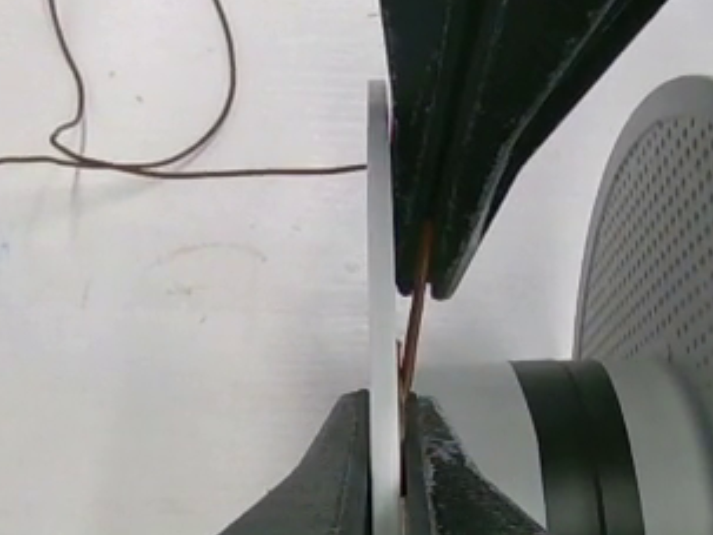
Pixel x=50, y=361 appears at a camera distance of 321 millimeters.
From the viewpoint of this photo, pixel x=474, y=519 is 91 millimeters away.
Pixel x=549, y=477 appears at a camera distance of 172 millimeters.
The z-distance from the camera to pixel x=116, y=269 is 337 millimeters.
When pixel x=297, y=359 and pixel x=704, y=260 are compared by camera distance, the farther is pixel x=297, y=359.
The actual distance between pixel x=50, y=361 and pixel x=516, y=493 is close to 203 millimeters.
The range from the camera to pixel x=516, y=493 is 170 millimeters.
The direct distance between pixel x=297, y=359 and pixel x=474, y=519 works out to 232 millimeters.
